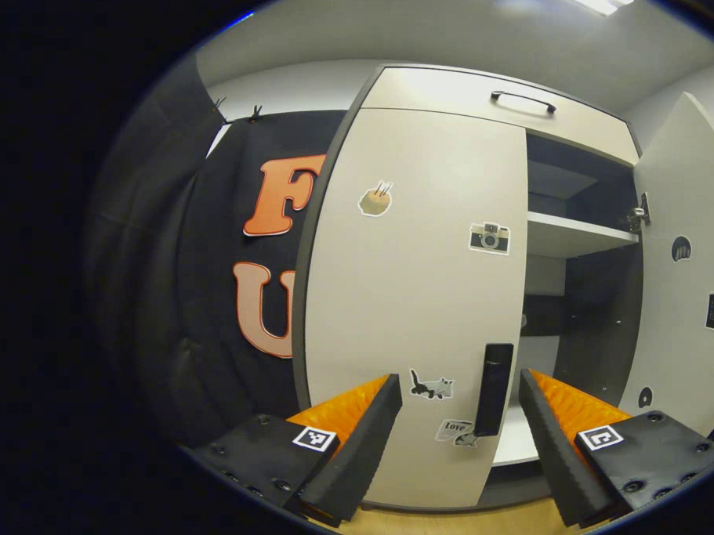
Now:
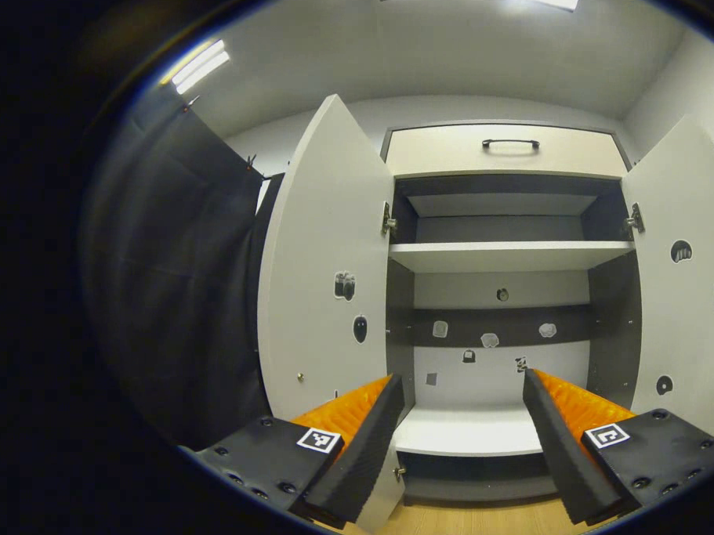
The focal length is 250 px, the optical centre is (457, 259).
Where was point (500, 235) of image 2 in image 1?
hidden
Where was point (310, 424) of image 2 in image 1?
on the gripper
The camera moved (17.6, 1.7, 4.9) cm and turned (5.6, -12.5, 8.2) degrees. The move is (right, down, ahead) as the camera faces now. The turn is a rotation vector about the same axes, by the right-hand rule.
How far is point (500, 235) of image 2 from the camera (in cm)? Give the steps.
In image 1: hidden, so can't triangulate
Depth ≈ 70.7 cm
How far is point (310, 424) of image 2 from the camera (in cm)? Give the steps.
In image 1: it moves with the camera, so can't triangulate
Depth ≈ 7.7 cm
